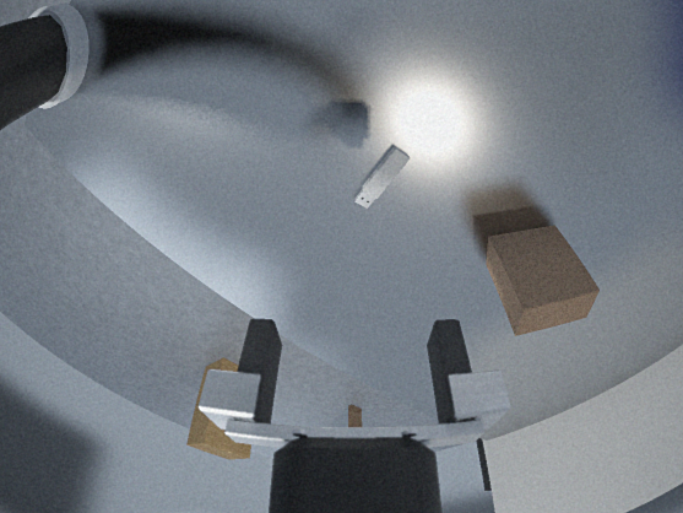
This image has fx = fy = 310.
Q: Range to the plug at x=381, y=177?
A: About 22.4 centimetres.
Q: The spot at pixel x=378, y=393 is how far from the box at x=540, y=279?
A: About 251.0 centimetres.
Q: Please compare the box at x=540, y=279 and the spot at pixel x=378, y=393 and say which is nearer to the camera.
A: The box at x=540, y=279.
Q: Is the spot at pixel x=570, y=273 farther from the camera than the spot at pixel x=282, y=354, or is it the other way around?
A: The spot at pixel x=282, y=354.
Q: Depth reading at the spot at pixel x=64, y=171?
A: About 111.6 centimetres.
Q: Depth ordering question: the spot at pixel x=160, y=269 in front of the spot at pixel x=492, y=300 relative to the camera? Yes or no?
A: No.
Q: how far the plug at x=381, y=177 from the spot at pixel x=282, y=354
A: About 200.6 centimetres.
